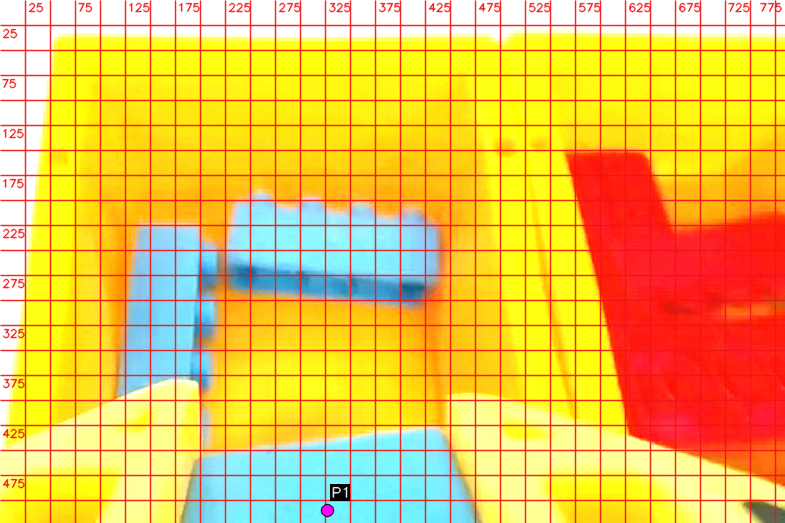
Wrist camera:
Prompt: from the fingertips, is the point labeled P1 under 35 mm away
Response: yes

